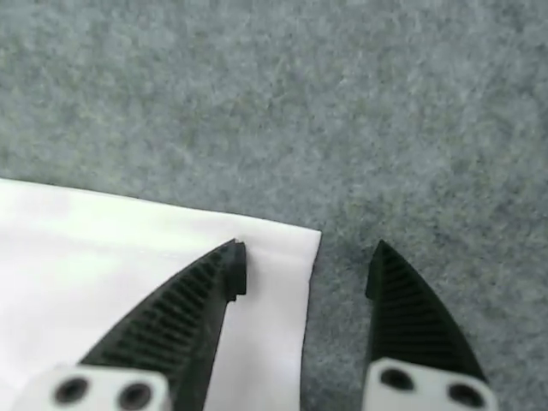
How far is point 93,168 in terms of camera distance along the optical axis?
0.122 meters

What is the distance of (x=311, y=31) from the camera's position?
113mm

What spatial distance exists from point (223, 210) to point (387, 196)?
0.051 metres

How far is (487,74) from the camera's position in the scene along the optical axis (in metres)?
0.112

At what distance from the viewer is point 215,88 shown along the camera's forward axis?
0.382ft

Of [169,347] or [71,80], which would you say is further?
[71,80]

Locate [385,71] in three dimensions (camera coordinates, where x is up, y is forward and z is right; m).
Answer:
(0.038, 0.114, 0.034)

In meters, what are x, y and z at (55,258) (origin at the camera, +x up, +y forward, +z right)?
(-0.018, 0.126, -0.069)

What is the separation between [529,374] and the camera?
4.98 inches

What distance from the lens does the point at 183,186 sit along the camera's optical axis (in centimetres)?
12.2

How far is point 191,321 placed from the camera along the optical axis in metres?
0.093

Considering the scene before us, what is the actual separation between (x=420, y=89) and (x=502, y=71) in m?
0.023

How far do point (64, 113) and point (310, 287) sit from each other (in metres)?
0.093

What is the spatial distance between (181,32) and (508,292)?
128 millimetres

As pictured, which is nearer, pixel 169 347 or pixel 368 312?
pixel 169 347

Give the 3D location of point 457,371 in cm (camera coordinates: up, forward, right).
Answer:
(-3.4, 7.8, 3.8)

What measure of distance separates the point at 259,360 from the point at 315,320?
0.076 ft

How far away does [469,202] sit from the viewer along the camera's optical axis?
0.389ft

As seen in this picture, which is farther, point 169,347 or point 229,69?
point 229,69

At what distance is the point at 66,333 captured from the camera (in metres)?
0.131
